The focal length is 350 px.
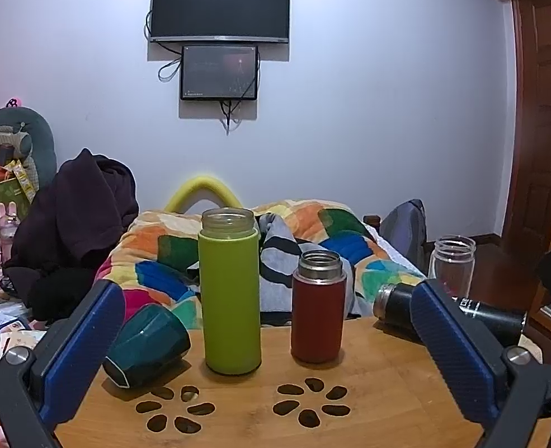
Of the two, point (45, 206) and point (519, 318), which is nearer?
point (519, 318)

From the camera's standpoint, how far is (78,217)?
0.881 metres

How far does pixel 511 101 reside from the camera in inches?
79.12

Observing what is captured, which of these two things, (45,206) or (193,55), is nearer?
(45,206)

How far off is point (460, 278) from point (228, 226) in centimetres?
32.6

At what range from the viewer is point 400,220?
189.7 centimetres

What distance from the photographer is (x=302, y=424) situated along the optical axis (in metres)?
0.286

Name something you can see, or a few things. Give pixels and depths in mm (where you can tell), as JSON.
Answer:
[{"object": "short red flask", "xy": [318, 307], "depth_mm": 363}, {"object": "floor", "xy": [485, 273], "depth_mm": 1991}, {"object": "clear glass jar", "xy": [452, 265]}, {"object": "dark teal cup", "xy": [146, 345], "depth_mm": 320}, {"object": "colourful quilt", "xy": [325, 237]}, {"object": "tall green bottle", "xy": [230, 299], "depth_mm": 341}]

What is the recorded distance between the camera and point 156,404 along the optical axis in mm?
300

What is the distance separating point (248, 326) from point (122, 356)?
0.136 m

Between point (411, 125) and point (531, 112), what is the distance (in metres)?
0.979

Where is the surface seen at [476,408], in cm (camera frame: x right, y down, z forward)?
(5.2, 5.0, 6.9)

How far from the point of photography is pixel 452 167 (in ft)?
6.920

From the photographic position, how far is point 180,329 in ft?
1.161

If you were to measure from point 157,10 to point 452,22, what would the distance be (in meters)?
1.871

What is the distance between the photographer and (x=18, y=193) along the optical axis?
1.340 m

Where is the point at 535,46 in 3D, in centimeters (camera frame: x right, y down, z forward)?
(184.6, -116.6, 164.5)

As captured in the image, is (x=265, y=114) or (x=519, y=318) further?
(x=265, y=114)
